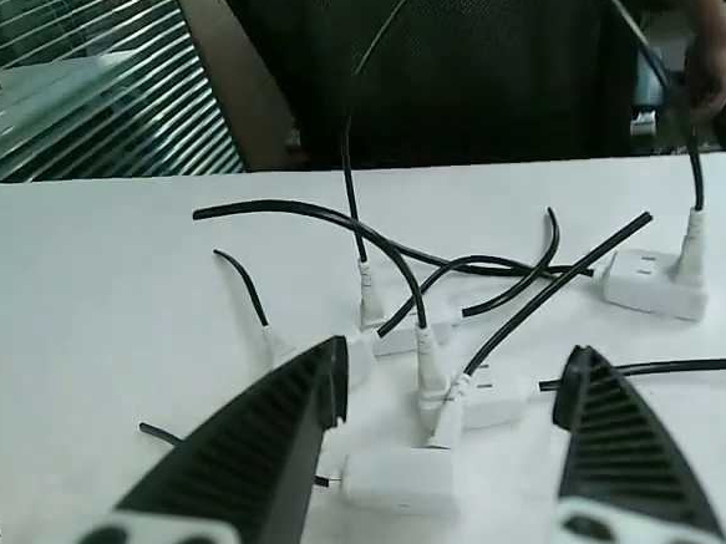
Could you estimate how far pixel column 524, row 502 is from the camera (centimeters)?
23.5 cm
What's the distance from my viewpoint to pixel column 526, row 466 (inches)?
9.7 in
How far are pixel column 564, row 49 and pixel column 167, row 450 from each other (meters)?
0.539 m
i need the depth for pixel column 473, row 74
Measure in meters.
0.629 m
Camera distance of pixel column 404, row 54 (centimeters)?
62.9 cm
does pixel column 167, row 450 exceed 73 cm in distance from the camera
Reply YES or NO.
NO
